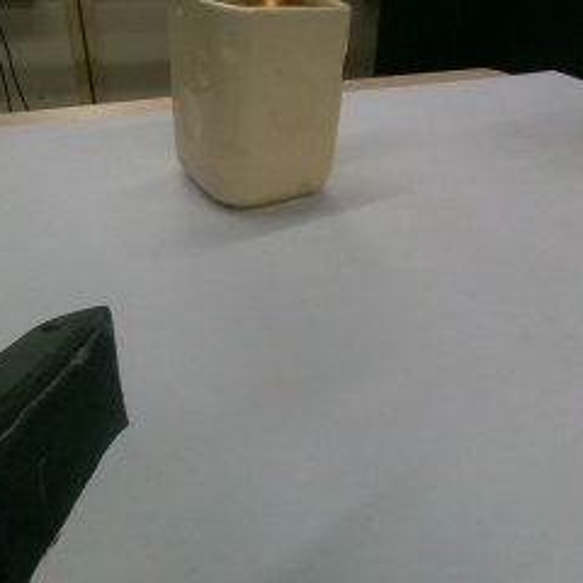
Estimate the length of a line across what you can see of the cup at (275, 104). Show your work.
Actual size ~ 9.6 cm
Edge pixels: (173, 104), (338, 104)
Apparent size = 338 - 173 = 165 px
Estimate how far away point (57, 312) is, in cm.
22.6
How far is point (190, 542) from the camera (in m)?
0.152
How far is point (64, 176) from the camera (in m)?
0.328
